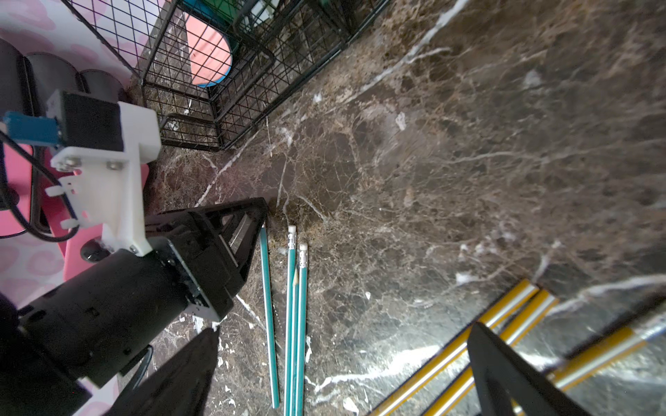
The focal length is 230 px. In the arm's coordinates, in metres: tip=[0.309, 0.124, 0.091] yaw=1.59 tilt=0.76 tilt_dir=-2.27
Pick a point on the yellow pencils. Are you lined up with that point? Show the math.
Yellow pencils: pixel (502, 314)
Where the gripper would land if lowered straight down: (406, 289)
Offset right in the image: about 0.053 m
Offset up in the image: about -0.003 m
Image right, in the arm's axes = (cos(yaw), sin(yaw)) = (cos(1.59), sin(1.59)) = (-0.019, 1.000)
Image up, in the arm's axes = (-sin(yaw), cos(yaw)) = (-1.000, -0.019)
Move = offset right * image right + offset up * image up = 0.053 * (-0.019, 1.000) + (-0.003) * (-1.000, -0.019) = (0.002, 0.053) m
Target = tip + move = (0.309, 0.124) + (0.002, 0.053) = (0.311, 0.177) m
Distance to move = sqrt(0.002^2 + 0.053^2) = 0.053 m
Lined up (within 0.02 m)? 0.053 >= 0.02, so no
